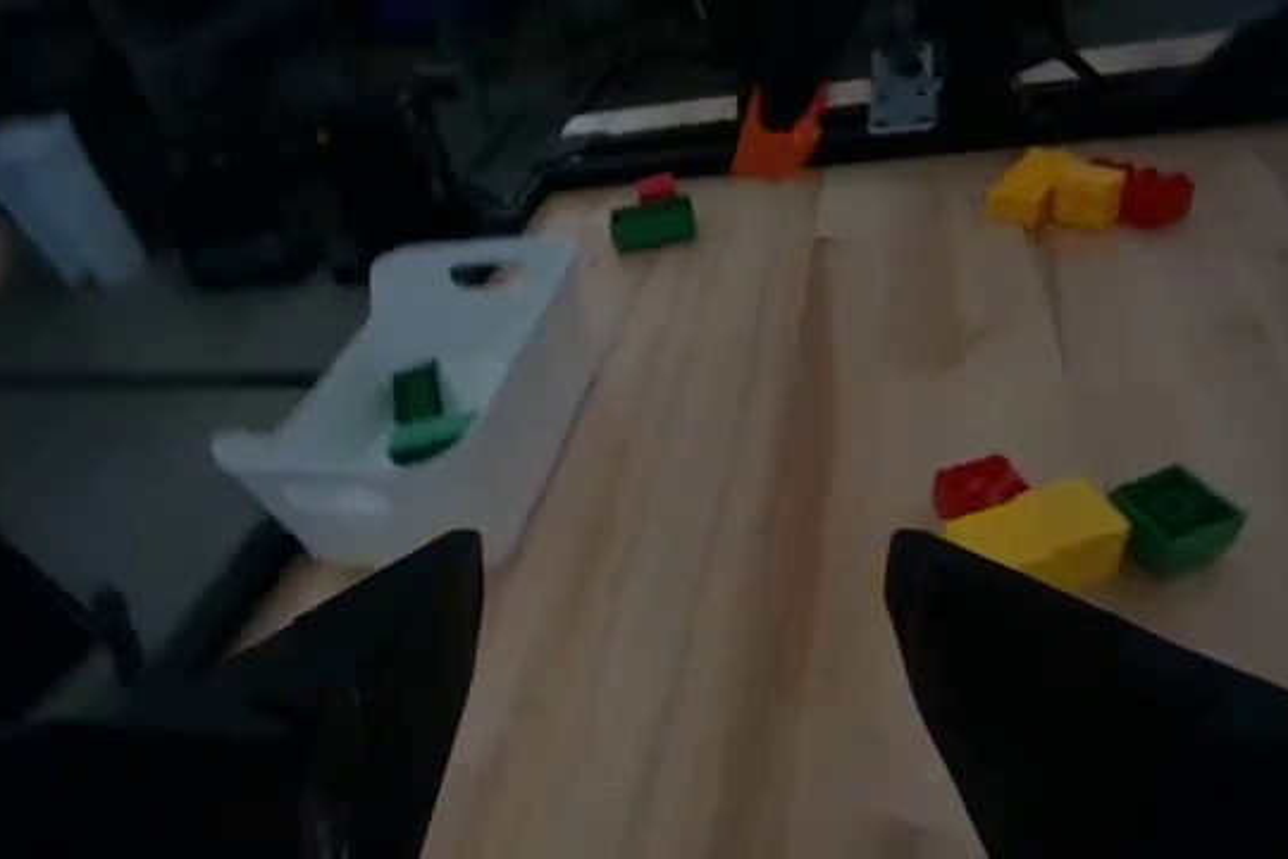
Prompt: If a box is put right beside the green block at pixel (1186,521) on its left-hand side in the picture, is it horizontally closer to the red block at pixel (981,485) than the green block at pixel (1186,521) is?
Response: yes

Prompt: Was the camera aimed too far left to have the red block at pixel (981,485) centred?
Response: yes

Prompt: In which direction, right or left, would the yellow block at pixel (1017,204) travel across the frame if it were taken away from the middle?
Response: right

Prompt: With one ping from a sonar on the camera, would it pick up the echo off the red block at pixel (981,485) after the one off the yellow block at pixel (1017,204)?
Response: no

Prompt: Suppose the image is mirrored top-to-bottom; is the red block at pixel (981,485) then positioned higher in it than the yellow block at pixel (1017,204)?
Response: yes

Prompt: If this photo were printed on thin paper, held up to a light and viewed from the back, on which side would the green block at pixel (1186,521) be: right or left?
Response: left

